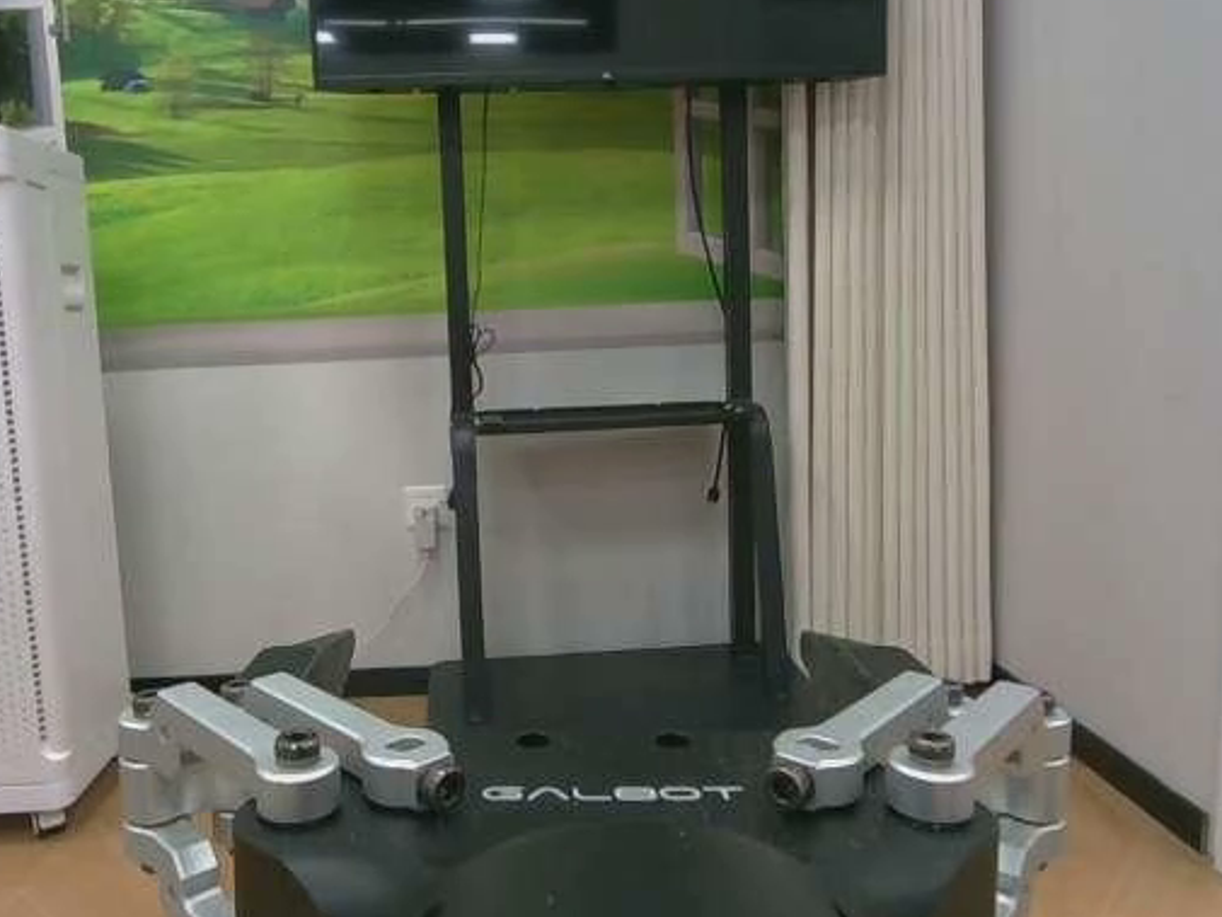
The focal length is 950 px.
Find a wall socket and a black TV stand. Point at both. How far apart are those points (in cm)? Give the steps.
Wall socket: at (424, 499), depth: about 190.3 cm
Black TV stand: at (751, 456), depth: about 168.4 cm
Difference in the image plane: about 61.1 cm
Depth difference = 190.3 - 168.4 = 21.9 cm
Distance = sqrt(difference in the image plane^2 + depth difference^2) = sqrt(61.1^2 + 21.9^2) = 64.9 cm
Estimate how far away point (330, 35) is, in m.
1.54
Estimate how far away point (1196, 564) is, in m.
1.32
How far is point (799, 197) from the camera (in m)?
1.73
